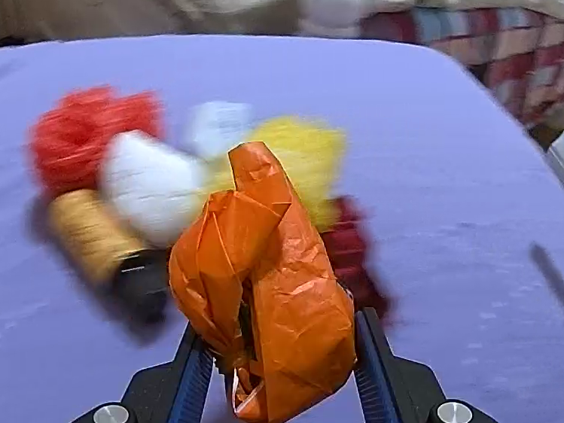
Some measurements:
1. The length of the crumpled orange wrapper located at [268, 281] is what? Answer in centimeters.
5.4 centimeters
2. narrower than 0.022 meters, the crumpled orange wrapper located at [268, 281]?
no
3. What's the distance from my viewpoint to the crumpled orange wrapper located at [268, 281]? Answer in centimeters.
10.2 centimeters
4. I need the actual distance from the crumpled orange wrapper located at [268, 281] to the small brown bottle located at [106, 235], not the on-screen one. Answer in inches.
4.1 inches
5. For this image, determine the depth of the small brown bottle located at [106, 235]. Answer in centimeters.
18.0 centimeters
